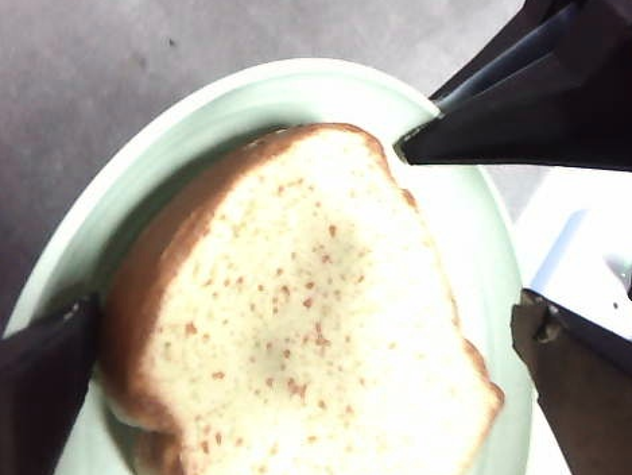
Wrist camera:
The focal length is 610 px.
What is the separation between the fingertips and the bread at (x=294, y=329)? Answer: 1.1 centimeters
